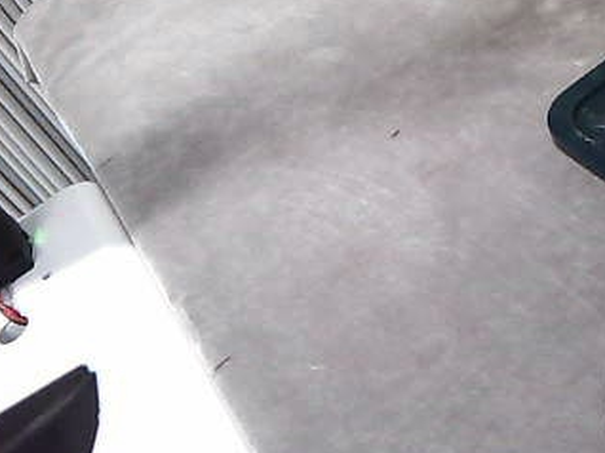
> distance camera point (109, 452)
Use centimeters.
40.2
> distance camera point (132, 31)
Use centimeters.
68.0
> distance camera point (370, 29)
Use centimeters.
53.5
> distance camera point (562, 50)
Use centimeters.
44.4
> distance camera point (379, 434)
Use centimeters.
34.4
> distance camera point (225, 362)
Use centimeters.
40.6
